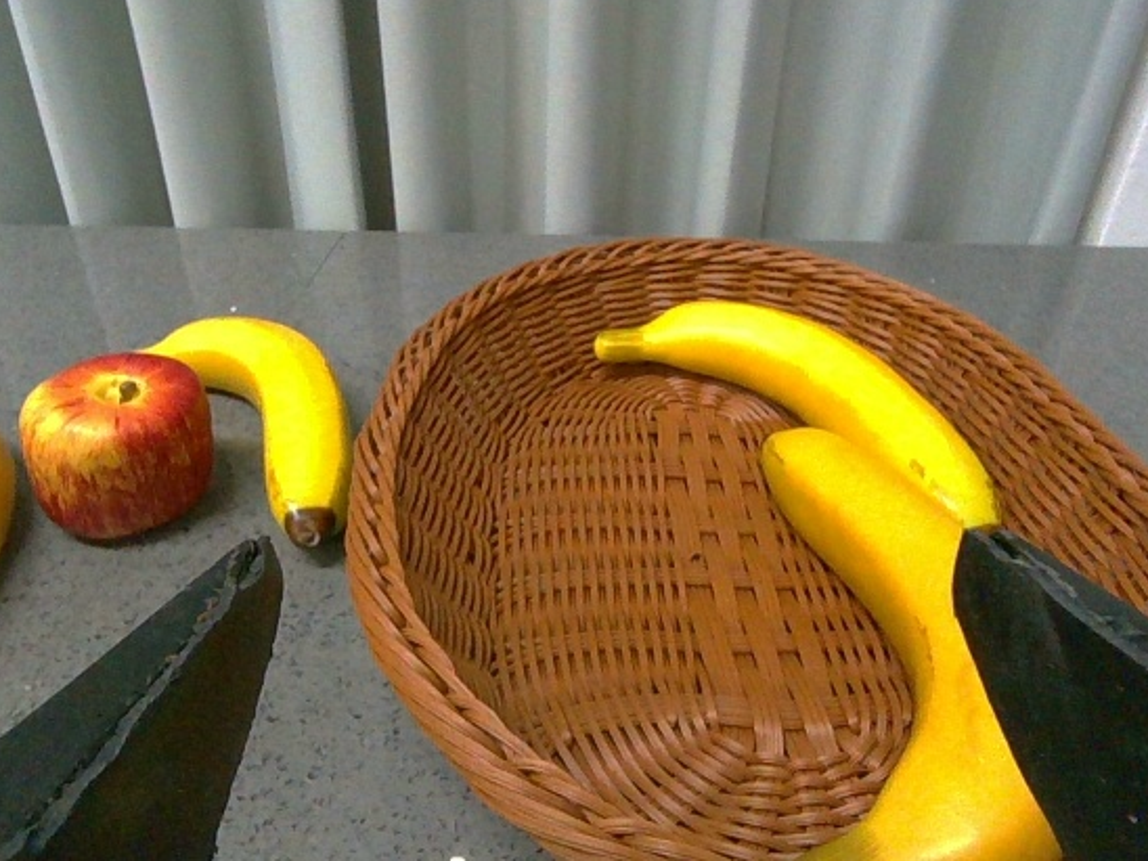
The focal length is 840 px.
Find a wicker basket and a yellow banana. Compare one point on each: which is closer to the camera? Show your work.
Wicker basket: pixel (595, 610), depth ≈ 28.6 cm
Yellow banana: pixel (801, 363), depth ≈ 37.2 cm
Depths: 28.6 < 37.2
Closer: wicker basket
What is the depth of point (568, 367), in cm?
41.4
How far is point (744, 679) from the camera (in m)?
0.262
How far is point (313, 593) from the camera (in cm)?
31.0
